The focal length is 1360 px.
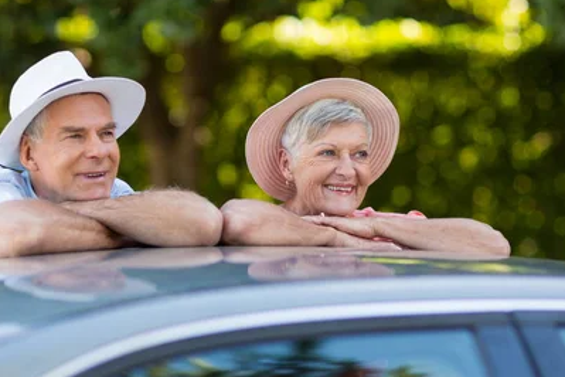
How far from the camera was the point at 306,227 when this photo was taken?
3.23 metres

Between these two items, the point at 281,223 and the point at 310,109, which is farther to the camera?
the point at 310,109

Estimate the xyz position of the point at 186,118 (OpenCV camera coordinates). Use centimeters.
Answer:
(-79, -57, 1116)

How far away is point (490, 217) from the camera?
11633 mm

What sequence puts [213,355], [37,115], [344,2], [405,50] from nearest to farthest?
[213,355] → [37,115] → [344,2] → [405,50]

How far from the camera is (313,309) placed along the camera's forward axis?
2.16 meters

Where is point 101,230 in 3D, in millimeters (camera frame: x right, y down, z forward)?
(-410, 94, 3074)

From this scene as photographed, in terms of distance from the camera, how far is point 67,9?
8748 millimetres

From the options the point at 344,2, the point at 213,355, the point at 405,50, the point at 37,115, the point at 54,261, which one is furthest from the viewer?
the point at 405,50

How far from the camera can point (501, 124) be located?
37.8 ft

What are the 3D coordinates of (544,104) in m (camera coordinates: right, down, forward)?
(2.19, -0.70, 11.42)

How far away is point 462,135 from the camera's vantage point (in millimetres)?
11569

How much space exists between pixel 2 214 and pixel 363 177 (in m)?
1.33

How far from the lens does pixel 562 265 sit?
105 inches

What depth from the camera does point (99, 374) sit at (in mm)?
2045

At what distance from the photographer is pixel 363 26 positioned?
847cm

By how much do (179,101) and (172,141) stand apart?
0.67m

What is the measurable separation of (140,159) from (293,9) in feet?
9.37

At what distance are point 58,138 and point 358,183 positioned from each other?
2.95ft

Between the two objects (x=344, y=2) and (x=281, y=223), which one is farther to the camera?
(x=344, y=2)

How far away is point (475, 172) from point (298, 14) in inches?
120

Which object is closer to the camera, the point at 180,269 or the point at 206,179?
the point at 180,269

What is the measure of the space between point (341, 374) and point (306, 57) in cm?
945
